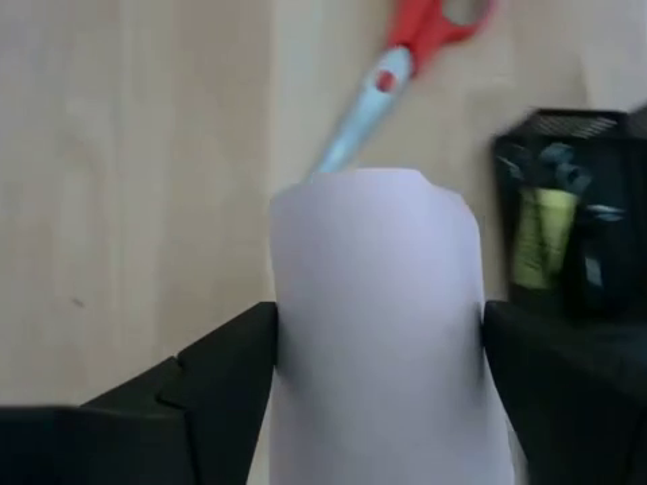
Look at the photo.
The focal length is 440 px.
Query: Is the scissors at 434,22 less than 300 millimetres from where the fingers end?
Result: yep
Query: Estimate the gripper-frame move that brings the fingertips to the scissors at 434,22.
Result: right: 42 millimetres, up: 86 millimetres, forward: 164 millimetres
